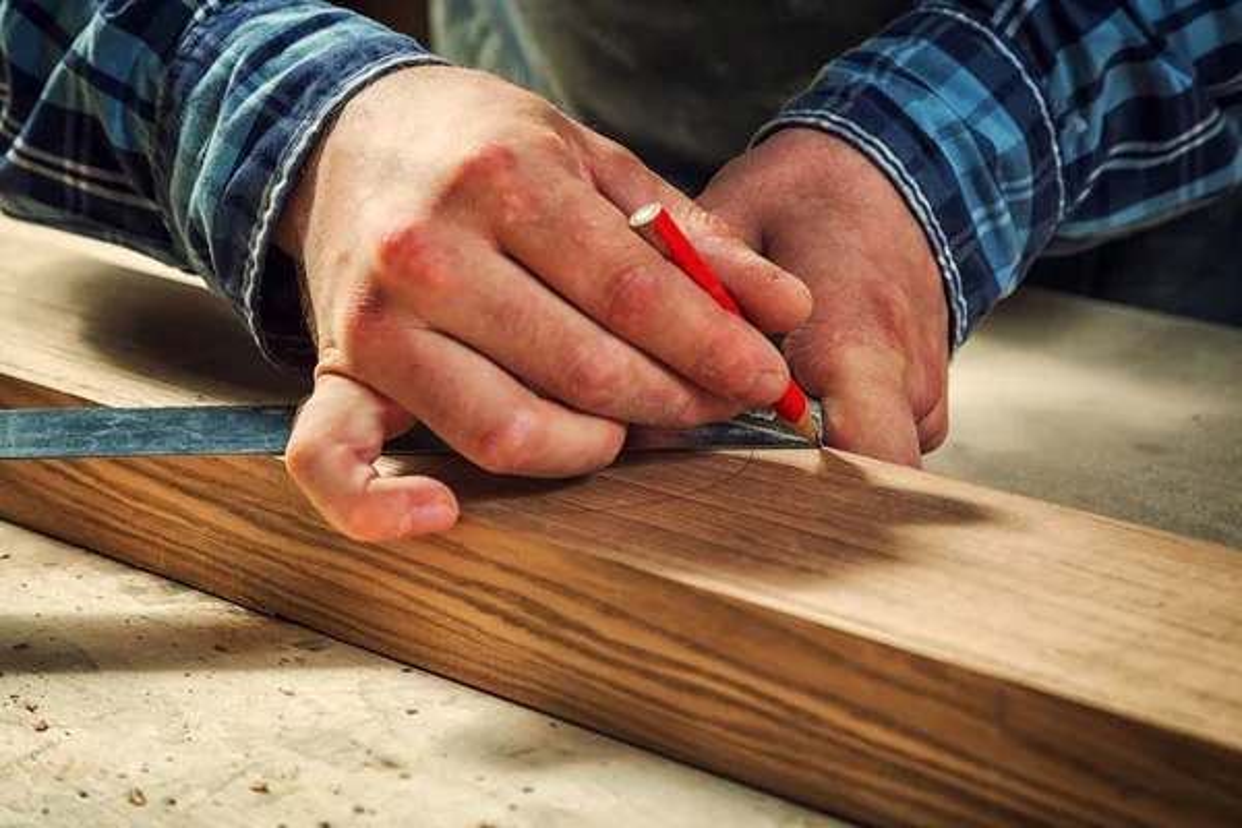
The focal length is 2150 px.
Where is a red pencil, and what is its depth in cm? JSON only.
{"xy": [706, 280], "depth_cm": 54.7}
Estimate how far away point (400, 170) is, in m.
0.57
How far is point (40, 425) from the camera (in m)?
0.58
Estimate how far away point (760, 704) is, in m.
0.51
